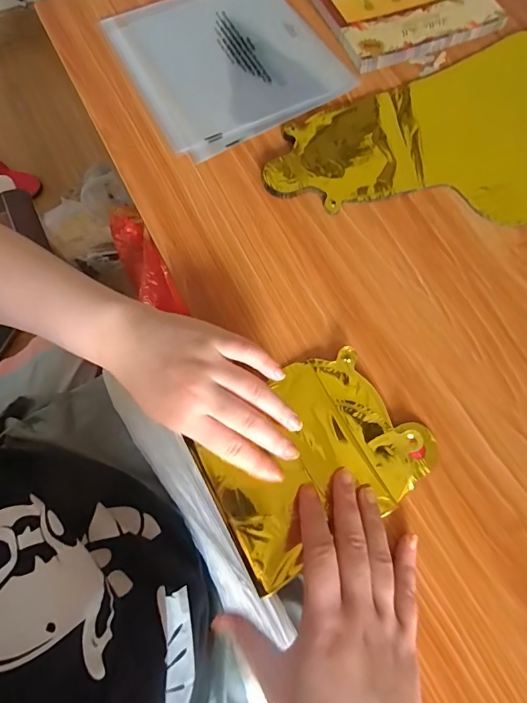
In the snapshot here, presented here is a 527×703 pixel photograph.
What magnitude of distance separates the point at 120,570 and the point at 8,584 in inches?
5.39

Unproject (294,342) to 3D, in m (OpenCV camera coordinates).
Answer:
(0.026, -0.008, 0.343)

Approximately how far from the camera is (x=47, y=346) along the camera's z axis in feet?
1.984

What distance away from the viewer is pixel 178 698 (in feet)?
1.302

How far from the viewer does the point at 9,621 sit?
240 millimetres

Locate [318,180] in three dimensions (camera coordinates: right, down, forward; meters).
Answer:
(0.053, -0.164, 0.378)

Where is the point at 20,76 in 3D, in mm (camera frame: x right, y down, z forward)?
(-877, -994, 1397)

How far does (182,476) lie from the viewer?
493 millimetres

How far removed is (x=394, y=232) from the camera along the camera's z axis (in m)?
0.374

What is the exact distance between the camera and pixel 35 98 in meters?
1.467

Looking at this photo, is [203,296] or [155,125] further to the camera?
[155,125]

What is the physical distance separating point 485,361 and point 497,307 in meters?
0.053

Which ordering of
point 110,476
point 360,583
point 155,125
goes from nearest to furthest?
point 360,583
point 155,125
point 110,476

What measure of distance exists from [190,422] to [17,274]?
181 mm

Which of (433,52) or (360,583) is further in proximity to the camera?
(433,52)

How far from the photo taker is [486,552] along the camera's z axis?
309 mm

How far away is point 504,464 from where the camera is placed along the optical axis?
0.322m

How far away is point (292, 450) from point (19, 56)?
1.751m

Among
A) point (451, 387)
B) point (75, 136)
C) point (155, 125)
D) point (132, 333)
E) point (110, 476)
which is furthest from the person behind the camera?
point (75, 136)

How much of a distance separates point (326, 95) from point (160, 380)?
0.340m

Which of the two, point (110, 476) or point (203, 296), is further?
point (110, 476)

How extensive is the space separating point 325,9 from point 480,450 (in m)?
0.480

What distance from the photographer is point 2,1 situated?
1.281 metres
